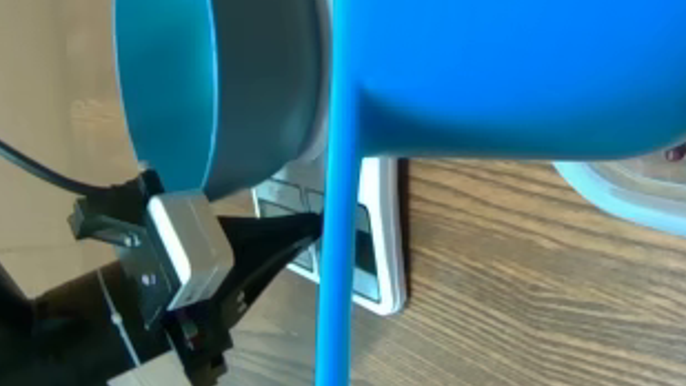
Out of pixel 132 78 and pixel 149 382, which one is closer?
pixel 132 78

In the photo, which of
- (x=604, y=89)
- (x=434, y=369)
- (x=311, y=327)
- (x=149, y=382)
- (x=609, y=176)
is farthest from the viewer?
(x=149, y=382)

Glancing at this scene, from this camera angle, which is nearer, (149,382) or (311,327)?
(311,327)

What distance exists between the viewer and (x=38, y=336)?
34.6 cm

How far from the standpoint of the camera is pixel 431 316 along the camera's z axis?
37.0cm

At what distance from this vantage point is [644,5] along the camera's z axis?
75 mm

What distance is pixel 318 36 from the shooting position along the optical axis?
0.347 meters

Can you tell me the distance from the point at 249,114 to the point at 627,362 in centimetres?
18.6

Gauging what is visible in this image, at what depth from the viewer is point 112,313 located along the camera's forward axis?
1.166 ft

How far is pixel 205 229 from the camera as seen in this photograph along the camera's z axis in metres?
0.315

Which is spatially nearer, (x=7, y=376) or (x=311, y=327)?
(x=7, y=376)

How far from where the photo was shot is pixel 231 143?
0.323m

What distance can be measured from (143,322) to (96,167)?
68.9 centimetres

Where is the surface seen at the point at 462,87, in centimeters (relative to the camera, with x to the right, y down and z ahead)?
(1.3, -1.2, 8.0)

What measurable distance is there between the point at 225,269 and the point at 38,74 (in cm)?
90.7

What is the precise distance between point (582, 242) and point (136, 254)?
0.624 ft

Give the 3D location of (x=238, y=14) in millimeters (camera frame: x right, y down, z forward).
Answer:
(-45, -77, 309)

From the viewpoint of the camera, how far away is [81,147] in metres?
1.068

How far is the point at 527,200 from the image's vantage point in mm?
304

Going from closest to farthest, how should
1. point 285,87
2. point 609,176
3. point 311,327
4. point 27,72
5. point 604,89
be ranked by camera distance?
point 604,89 → point 609,176 → point 285,87 → point 311,327 → point 27,72

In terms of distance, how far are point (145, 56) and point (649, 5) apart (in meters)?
0.407

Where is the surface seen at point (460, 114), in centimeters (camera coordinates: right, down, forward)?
(1.3, -0.9, 8.2)

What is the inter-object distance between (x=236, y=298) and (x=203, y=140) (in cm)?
10.8
